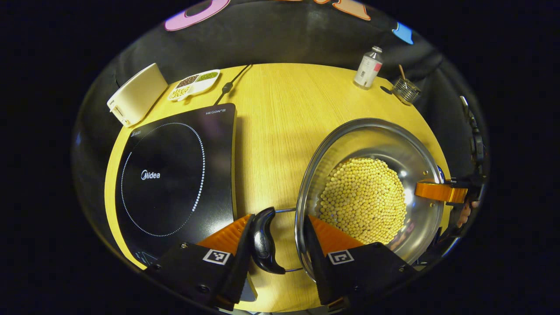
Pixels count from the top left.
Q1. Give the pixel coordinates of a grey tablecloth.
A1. I can't answer that: there isn't a grey tablecloth in the photo.

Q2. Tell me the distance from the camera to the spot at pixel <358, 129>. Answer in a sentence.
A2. I'd estimate 0.141 metres.

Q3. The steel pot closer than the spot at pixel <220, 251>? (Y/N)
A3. N

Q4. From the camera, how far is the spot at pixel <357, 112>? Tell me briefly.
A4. Depth: 0.266 metres.

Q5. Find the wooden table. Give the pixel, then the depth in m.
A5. <280, 113>, 0.251 metres

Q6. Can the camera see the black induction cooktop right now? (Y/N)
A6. Y

